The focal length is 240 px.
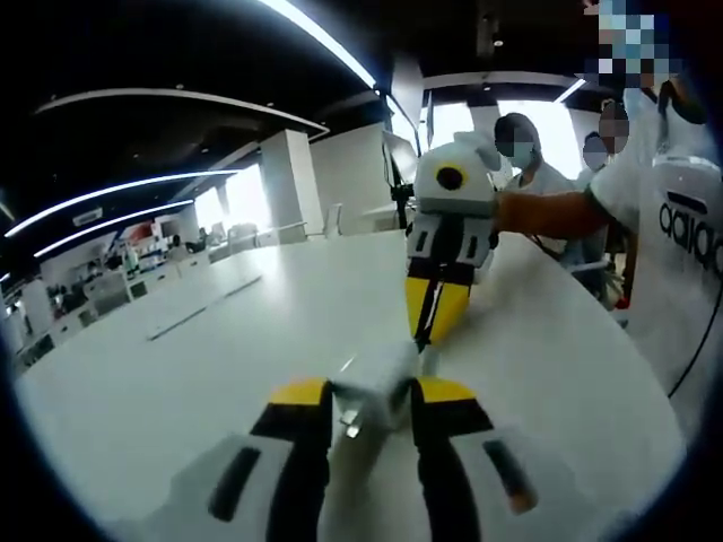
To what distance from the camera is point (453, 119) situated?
3.912 m

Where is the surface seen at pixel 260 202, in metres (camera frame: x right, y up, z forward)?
(-2.603, 1.652, 5.299)

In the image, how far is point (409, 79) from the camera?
0.747 m

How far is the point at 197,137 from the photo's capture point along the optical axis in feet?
9.463

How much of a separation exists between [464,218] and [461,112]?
5136 mm

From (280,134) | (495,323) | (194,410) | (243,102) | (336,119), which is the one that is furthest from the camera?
(336,119)

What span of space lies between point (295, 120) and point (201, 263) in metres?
3.094

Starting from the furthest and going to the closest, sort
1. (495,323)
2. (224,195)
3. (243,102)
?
(224,195)
(243,102)
(495,323)

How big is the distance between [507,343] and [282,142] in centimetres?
471.5

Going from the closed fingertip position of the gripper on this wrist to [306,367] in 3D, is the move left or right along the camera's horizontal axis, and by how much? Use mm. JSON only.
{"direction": "left", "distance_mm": 46}

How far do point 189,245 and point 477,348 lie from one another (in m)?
3.474

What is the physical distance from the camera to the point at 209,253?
7.673ft

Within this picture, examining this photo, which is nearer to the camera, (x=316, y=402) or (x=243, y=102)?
(x=316, y=402)

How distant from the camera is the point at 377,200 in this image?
502.0cm

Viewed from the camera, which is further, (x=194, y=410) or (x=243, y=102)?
(x=243, y=102)

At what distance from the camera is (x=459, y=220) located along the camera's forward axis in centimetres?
22.1

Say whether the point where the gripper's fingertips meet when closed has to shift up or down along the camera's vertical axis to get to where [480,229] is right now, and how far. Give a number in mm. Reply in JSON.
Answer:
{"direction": "up", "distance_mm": 87}

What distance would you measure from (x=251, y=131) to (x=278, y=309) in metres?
4.728

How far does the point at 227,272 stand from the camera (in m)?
0.659

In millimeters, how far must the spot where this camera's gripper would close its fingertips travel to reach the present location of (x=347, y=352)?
73

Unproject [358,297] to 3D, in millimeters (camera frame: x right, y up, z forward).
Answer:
(-10, -35, 306)

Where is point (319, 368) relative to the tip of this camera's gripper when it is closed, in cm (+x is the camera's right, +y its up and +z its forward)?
(-3.5, -2.9, 5.4)

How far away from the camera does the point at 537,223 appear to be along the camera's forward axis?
27.1 centimetres

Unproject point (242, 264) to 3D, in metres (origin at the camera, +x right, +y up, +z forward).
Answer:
(-0.430, 0.018, 0.749)

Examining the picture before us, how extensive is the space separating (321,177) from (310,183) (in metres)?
1.076

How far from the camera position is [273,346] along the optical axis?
0.220 meters
